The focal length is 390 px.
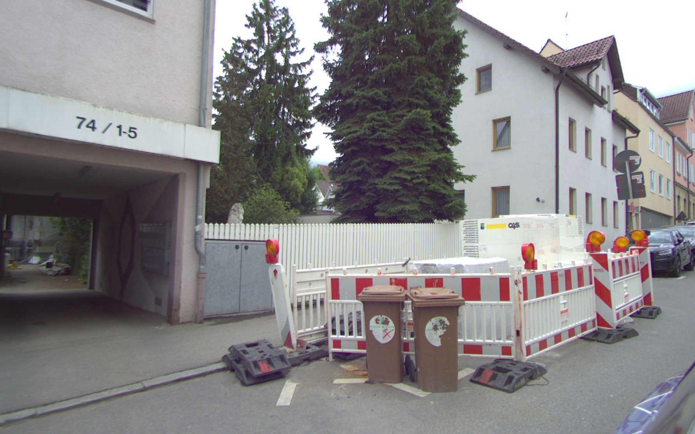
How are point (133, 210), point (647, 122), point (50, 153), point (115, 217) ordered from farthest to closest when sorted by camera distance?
1. point (647, 122)
2. point (115, 217)
3. point (133, 210)
4. point (50, 153)

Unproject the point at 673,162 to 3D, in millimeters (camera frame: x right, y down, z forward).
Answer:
(25084, -4025, 30415)

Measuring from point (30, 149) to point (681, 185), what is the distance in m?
41.4

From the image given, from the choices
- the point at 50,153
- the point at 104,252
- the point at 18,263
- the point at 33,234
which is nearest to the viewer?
the point at 50,153

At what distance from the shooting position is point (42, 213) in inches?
464

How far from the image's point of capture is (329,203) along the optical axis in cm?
1297

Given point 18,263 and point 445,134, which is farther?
point 18,263

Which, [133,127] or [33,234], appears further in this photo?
[33,234]

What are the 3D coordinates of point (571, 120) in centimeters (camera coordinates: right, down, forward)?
(937, -391, 1639)

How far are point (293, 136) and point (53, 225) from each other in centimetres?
1729

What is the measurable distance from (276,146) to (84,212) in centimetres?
1923

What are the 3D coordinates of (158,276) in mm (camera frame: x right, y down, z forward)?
(-3611, 1099, 7265)

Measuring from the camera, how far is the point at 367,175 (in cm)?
1120

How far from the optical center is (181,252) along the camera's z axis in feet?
19.6

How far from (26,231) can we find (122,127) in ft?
112

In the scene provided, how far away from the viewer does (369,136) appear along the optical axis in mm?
10690

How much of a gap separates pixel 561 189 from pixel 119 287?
15.7 metres

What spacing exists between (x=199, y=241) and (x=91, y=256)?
9091 mm

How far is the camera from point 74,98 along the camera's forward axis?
5.12 meters

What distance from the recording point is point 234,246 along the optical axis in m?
6.62

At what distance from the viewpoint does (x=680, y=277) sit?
457 inches

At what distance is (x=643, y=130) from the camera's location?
24.9 m

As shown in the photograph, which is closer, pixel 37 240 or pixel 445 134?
pixel 445 134
